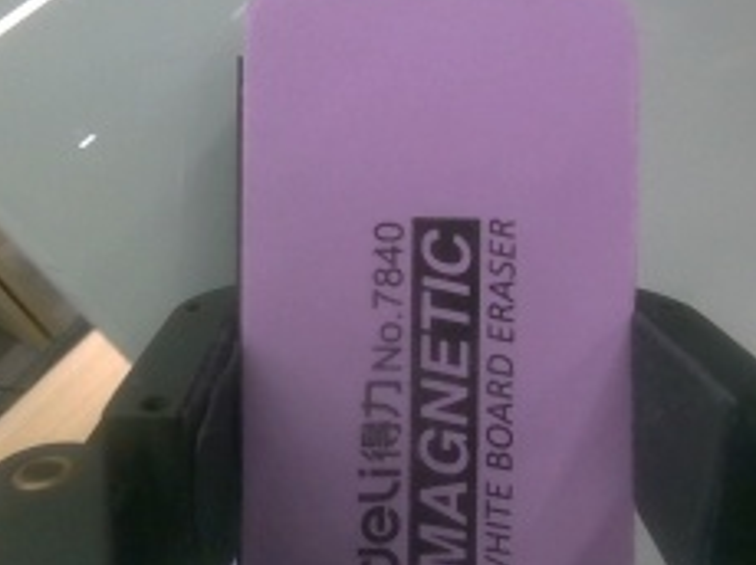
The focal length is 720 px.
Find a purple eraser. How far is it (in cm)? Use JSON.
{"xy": [442, 80], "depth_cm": 7.9}
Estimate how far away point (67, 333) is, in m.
1.590
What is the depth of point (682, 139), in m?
0.177
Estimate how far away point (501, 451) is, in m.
0.079
